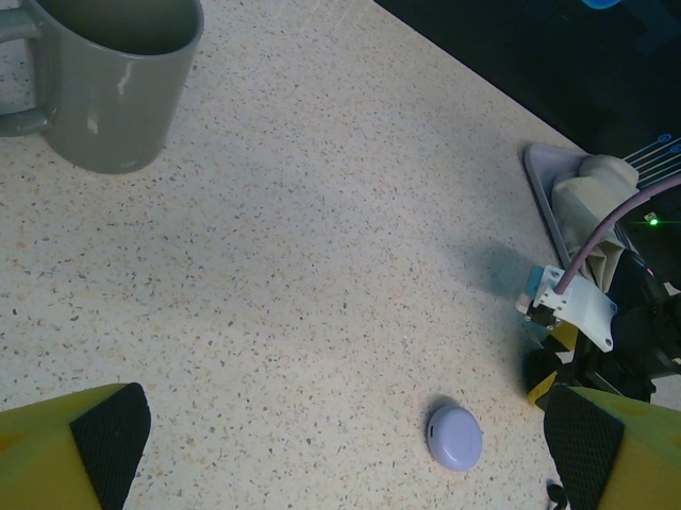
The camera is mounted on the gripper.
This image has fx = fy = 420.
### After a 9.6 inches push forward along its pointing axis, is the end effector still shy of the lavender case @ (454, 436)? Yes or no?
no

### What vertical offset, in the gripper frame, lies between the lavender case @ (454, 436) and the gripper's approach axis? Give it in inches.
down by 8.0 inches

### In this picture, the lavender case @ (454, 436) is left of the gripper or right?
right

